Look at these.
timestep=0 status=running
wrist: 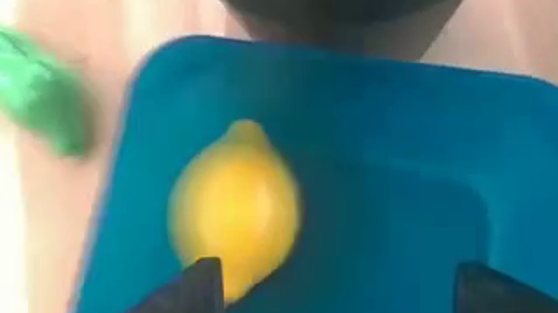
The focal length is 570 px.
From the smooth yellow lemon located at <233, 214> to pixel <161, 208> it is 2.3 cm.
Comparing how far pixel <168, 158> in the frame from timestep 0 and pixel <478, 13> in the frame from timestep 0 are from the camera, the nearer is pixel <168, 158> in the frame from timestep 0.
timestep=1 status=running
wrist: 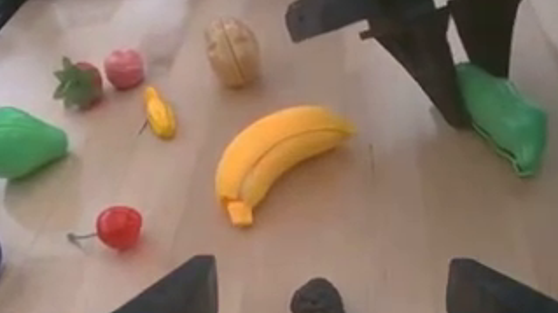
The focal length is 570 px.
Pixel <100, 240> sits 31.8 cm from the camera.
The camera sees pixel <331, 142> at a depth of 34.6 cm.
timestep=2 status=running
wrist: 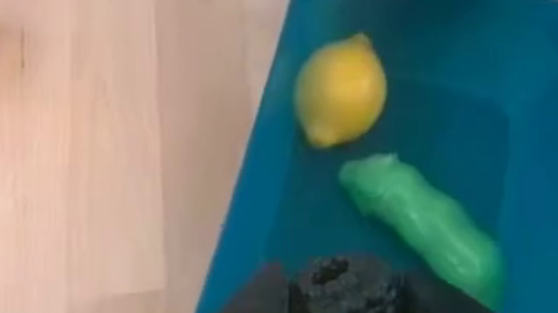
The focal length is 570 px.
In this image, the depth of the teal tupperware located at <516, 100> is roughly 29.4 cm.
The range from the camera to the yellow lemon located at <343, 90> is 26.1 cm.
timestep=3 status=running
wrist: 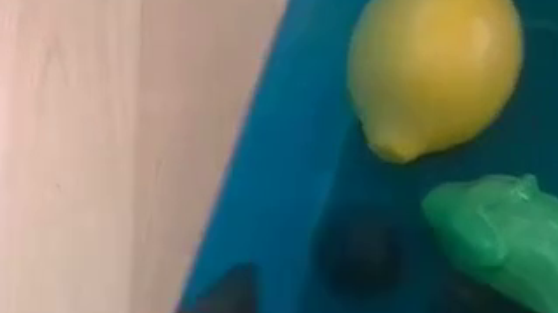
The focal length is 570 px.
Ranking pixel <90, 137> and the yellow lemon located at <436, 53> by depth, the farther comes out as pixel <90, 137>.
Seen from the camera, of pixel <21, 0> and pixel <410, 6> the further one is pixel <21, 0>.
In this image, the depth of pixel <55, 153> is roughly 19.3 cm.
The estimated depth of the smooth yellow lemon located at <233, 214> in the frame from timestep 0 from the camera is 17.9 cm.
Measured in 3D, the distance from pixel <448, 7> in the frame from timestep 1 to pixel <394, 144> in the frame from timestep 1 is 8.5 cm.
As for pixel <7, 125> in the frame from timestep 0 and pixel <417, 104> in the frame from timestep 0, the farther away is pixel <7, 125> in the frame from timestep 0.
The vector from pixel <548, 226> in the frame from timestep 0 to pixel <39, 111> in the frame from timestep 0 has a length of 18.6 cm.
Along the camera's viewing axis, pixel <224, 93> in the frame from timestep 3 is 19.2 cm out.
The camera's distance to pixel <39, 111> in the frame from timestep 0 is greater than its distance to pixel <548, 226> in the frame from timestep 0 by 5.5 cm.
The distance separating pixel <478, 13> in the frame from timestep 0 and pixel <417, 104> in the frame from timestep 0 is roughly 8.1 cm.
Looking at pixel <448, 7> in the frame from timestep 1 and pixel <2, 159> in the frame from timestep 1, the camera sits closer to pixel <448, 7> in the frame from timestep 1.
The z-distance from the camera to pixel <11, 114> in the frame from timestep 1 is 38.6 cm.
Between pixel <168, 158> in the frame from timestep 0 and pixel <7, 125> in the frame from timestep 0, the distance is 10.7 cm.
